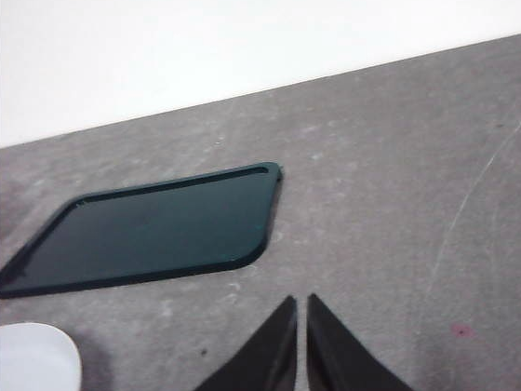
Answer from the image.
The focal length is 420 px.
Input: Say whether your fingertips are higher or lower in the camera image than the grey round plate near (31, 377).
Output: higher
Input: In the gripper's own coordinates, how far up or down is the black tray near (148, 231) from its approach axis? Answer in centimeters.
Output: down: 9.8
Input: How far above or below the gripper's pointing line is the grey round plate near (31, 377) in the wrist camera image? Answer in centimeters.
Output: down: 13.9
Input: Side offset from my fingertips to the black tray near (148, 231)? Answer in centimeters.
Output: left: 14.8
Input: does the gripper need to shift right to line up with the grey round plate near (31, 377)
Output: no
